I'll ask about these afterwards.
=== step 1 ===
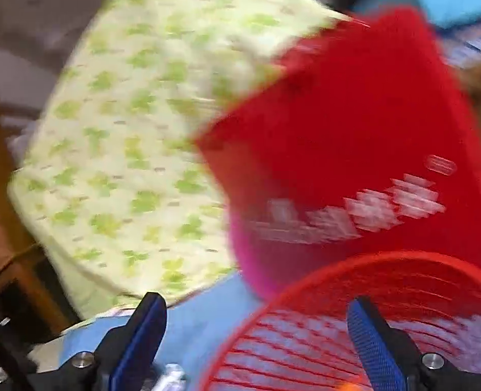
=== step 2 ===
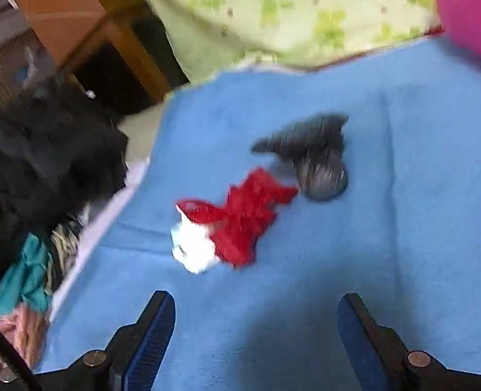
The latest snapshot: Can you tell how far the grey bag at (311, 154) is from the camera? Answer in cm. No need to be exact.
30 cm
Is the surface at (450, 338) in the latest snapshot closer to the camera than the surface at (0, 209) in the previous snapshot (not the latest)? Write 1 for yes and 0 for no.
1
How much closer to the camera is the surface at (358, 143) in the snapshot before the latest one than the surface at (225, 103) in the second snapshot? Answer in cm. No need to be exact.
40 cm
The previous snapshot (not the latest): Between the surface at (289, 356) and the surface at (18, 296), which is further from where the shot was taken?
the surface at (18, 296)
